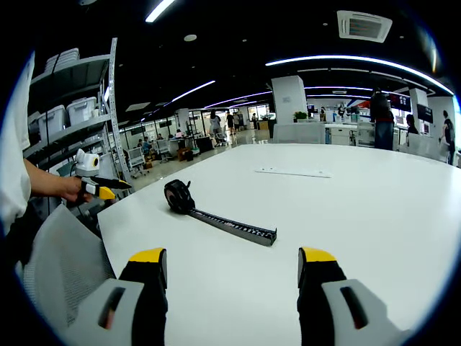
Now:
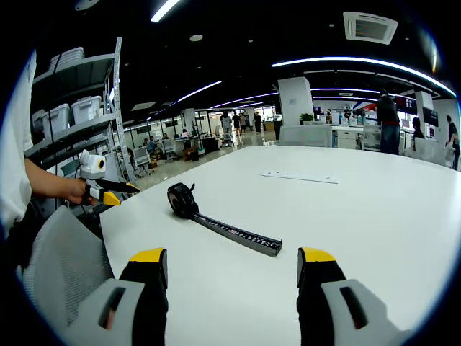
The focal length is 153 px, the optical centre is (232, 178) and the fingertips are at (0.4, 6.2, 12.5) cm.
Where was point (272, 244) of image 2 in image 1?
[267, 235]
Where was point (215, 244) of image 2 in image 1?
[212, 237]
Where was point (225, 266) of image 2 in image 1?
[223, 257]
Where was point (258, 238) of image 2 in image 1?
[254, 230]
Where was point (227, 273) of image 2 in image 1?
[224, 264]
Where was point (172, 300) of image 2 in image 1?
[171, 299]
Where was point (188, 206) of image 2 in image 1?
[184, 202]
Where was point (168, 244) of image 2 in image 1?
[166, 239]
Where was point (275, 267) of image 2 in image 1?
[271, 258]
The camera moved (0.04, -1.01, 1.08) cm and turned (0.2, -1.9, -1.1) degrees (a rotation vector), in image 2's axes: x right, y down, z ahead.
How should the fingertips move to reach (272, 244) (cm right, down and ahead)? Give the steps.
Same point in image 1: (267, 235)
Lens distortion: small
Without the rotation = (267, 235) rotated by (-0.2, 1.9, 1.1) degrees = (271, 237)
Shift in y = 237 - 244 = -7 px, too small to triangulate
Depth by eye ≈ 23.4 cm
Right of the camera ≈ 6.6 cm
Down from the camera ≈ 11.3 cm
From the fingertips = (right, down, depth) - fingertips = (6.6, 11.3, 23.4) - (0.4, 6.2, 12.5) = (6.2, 5.1, 10.9) cm
Between the fingers? no
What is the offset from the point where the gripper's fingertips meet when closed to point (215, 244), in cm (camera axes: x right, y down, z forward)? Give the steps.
Same point in image 1: (212, 237)
Lens distortion: small
Without the rotation = (212, 237) rotated by (-0.2, 1.9, 1.1) degrees = (216, 237)
Shift in y = 237 - 244 = -7 px, too small to triangulate
Depth by eye ≈ 27.7 cm
Right of the camera ≈ -3.4 cm
Down from the camera ≈ 12.8 cm
From the fingertips = (right, down, depth) - fingertips = (-3.4, 12.8, 27.7) - (0.4, 6.2, 12.5) = (-3.8, 6.6, 15.2) cm
Between the fingers? no
